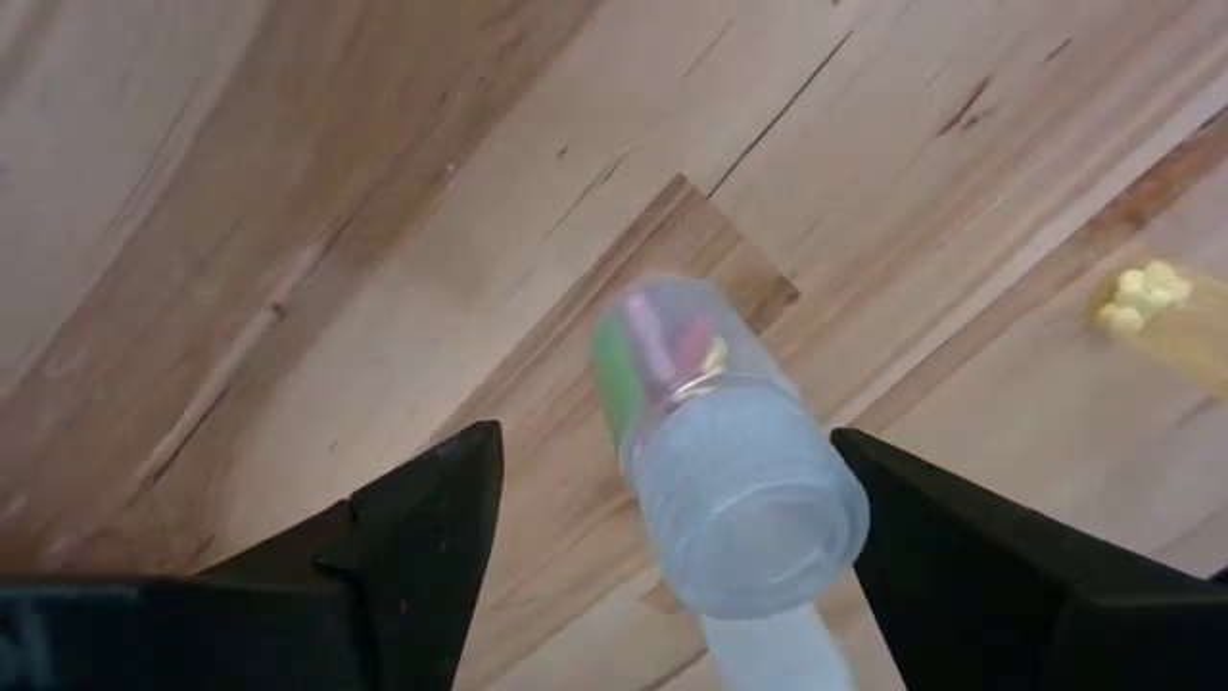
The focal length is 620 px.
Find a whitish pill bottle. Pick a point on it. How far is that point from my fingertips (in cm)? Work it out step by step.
Where the fingertips would meet: pixel (676, 460), depth ≈ 11.0 cm
Whitish pill bottle: pixel (739, 461), depth ≈ 8.0 cm
Forward = object depth − fingertip depth = 8.0 − 11.0 = -3.0 cm
Right of the fingertips ≈ 0.5 cm
Down from the fingertips ≈ -0.5 cm
Straight-line distance = √(forward² + right² + down²) = √((-3.0)² + 0.5² + (-0.5)²) = 3.1 cm
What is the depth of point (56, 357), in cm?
10.5
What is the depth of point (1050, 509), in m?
0.205
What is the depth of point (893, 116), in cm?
11.9
